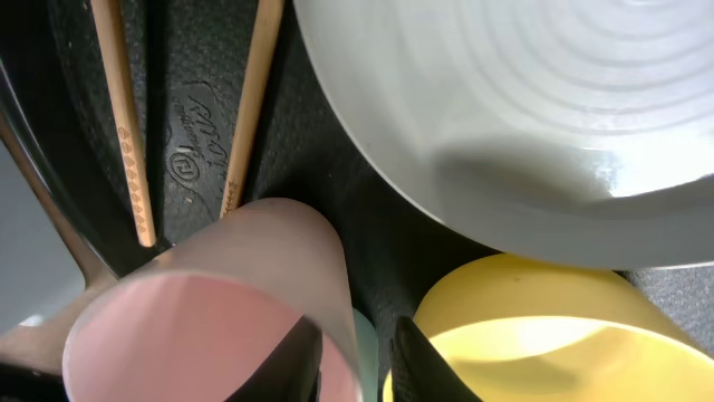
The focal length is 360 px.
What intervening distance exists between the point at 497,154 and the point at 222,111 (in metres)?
0.108

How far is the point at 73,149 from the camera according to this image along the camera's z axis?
16.4cm

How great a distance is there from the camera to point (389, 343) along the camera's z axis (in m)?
0.204

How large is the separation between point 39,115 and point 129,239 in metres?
0.071

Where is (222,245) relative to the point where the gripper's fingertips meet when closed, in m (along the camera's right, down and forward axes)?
(-0.038, -0.022, 0.009)

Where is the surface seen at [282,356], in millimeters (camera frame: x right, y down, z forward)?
(-14, 30, 69)

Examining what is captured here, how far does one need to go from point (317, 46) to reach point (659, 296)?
0.168 meters

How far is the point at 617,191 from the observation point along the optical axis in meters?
0.128

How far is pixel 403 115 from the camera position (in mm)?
128

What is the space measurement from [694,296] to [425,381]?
152 millimetres

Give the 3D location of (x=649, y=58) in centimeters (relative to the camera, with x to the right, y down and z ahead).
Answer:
(8.7, -4.2, 10.5)

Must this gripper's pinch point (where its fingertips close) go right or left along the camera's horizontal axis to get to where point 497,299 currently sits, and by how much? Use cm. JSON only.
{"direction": "right", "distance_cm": 4.9}

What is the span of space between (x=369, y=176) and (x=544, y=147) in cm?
6.5

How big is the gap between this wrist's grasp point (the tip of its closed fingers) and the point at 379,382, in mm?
149

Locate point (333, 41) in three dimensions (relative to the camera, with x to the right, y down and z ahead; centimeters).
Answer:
(-0.6, -4.8, 10.9)

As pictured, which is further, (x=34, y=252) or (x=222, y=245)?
(x=34, y=252)

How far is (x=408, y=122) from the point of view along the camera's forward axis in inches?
5.10

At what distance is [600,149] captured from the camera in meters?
0.122

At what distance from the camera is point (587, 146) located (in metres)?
0.123

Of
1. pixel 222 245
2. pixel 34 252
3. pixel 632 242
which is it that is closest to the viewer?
pixel 222 245

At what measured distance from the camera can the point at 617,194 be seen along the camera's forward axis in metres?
0.129

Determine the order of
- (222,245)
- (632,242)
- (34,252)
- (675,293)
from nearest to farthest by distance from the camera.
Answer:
(222,245) → (632,242) → (675,293) → (34,252)

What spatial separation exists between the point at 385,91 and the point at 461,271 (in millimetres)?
81

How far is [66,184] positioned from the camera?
0.545ft

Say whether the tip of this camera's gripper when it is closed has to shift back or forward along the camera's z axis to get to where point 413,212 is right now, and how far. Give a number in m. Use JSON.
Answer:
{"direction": "forward", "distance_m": 0.059}

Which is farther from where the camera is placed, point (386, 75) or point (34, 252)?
point (34, 252)

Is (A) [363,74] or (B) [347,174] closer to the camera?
(A) [363,74]
